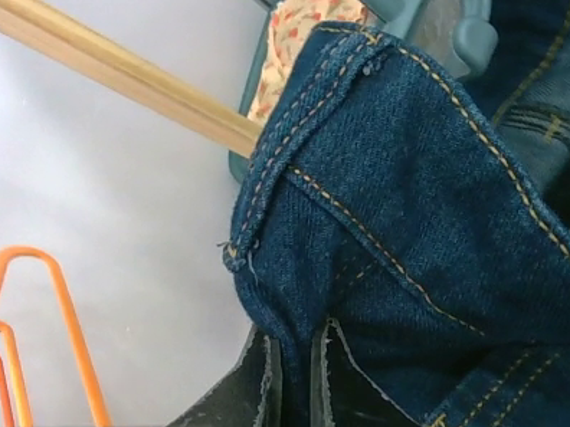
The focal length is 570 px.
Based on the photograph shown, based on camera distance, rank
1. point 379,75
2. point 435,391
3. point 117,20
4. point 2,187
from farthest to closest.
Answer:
point 117,20 > point 2,187 > point 435,391 > point 379,75

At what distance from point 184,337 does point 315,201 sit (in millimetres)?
719

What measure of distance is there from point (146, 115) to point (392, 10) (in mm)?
700

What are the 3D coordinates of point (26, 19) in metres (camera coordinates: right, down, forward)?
(-0.164, -0.123, 0.372)

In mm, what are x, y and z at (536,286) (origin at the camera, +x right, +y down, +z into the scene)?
(59, 17, 130)

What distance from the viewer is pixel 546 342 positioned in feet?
0.458

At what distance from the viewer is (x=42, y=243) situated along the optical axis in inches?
26.67

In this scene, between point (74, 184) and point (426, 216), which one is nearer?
point (426, 216)

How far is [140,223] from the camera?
0.774m

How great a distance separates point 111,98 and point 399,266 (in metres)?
0.703

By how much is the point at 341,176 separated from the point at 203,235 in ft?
2.425

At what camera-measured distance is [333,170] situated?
0.121 m

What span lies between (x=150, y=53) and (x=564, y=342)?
77.5cm

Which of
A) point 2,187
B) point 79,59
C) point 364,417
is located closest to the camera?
point 364,417

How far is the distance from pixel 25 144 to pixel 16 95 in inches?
2.26

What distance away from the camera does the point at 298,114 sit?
122 millimetres

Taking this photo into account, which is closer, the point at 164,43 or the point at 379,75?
the point at 379,75

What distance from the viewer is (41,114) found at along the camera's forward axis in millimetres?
696

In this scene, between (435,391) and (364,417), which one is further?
(435,391)

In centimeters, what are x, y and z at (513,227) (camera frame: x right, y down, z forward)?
(5.2, 0.3, 12.5)

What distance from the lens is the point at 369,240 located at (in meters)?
0.129

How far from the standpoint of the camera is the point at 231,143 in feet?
1.662

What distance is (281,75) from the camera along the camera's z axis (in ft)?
2.793
